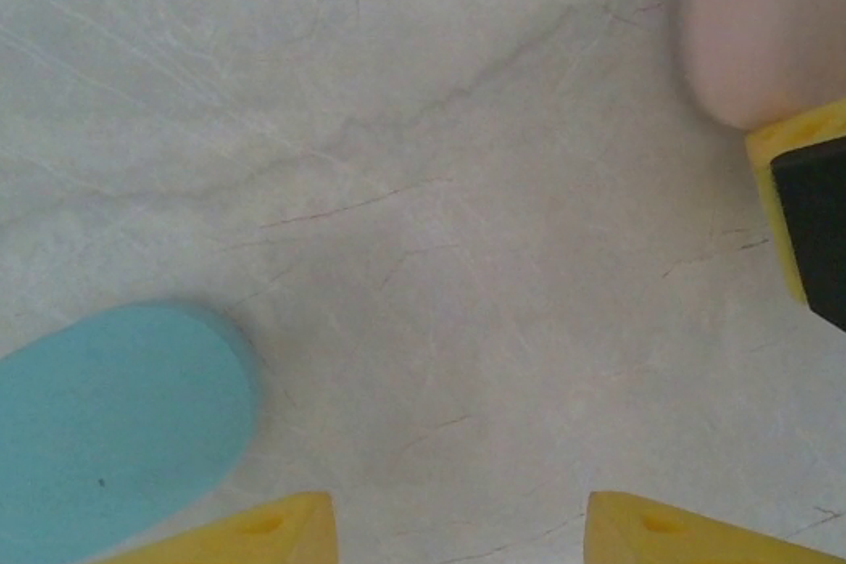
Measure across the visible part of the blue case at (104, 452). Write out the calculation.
True size ≈ 3.9 cm
Edge pixels: (43, 338), (144, 527)
Size in pixels = √((144 - 43)² + (527 - 338)²) = 214 px
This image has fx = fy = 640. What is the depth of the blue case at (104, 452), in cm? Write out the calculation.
Depth = focal length × true size / size in pixels = 640 × 3.9 / 214 = 11.7 cm
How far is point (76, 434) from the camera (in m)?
0.114
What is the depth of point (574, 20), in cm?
15.4
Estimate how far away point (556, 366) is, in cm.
15.7
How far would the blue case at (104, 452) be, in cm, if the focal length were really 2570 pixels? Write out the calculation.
Depth = focal length × true size / size in pixels = 2570 × 3.9 / 214 = 46.8 cm
